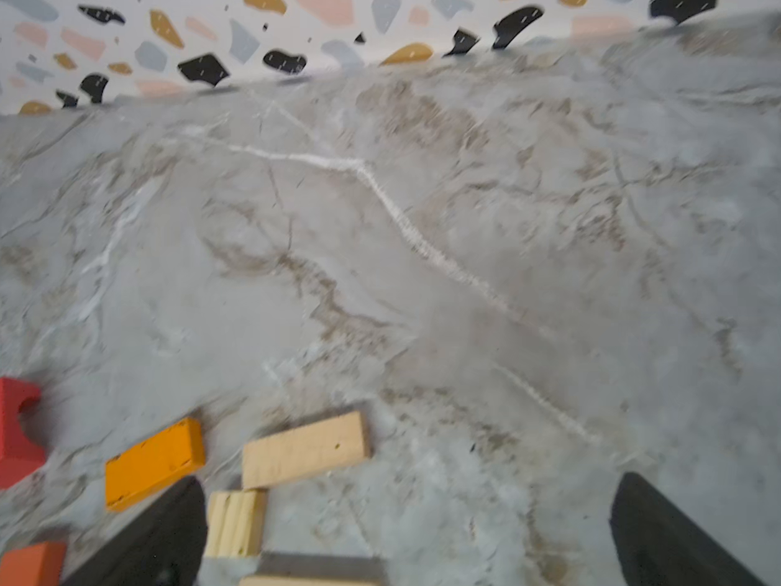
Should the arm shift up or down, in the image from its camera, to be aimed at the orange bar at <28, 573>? down
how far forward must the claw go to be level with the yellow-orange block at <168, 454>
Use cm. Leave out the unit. 12.3
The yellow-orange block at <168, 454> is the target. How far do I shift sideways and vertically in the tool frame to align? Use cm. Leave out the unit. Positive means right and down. (-14.8, 13.3)
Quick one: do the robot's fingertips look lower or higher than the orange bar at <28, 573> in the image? higher
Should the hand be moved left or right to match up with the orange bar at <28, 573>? left
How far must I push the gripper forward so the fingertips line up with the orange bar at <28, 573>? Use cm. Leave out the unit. 8.2
